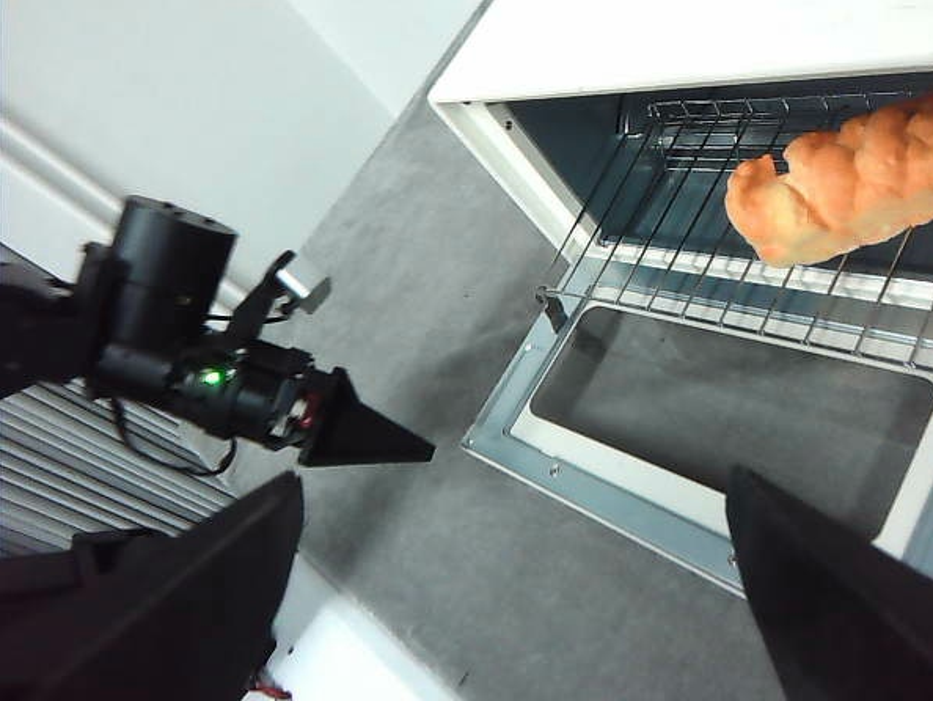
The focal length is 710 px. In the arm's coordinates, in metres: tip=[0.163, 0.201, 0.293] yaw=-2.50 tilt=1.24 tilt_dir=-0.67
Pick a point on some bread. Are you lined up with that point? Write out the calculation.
Bread: pixel (855, 178)
Where the gripper would land, going straight down: below the image
Gap right in the image ≈ 0.079 m
Gap up in the image ≈ 0.197 m
Image right, in the arm's axes = (cos(yaw), sin(yaw)) = (cos(-2.50), sin(-2.50)) = (-0.801, -0.598)
Image up, in the arm's axes = (-sin(yaw), cos(yaw)) = (0.598, -0.801)
Move = gap right × image right + gap up × image up = 0.079 × (-0.801, -0.598) + 0.197 × (0.598, -0.801) = (0.055, -0.205) m
New position = tip + move = (0.163, 0.201) + (0.055, -0.205) = (0.218, -0.004) m
Length of the move = √(0.055² + (-0.205)²) = 0.212 m
Lined up (within 0.02 m)? 0.212 ≥ 0.02, so no
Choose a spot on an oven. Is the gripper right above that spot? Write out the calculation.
Oven: pixel (754, 10)
Where the gripper would land, going straight down: below the image
Gap right in the image ≈ 0.073 m
Gap up in the image ≈ 0.216 m
Image right, in the arm's axes = (cos(yaw), sin(yaw)) = (cos(-2.50), sin(-2.50)) = (-0.801, -0.598)
Image up, in the arm's axes = (-sin(yaw), cos(yaw)) = (0.598, -0.801)
Move = gap right × image right + gap up × image up = 0.073 × (-0.801, -0.598) + 0.216 × (0.598, -0.801) = (0.071, -0.217) m
New position = tip + move = (0.163, 0.201) + (0.071, -0.217) = (0.234, -0.016) m
Length of the move = √(0.071² + (-0.217)²) = 0.228 m
Lined up (within 0.02 m)? 0.228 ≥ 0.02, so no
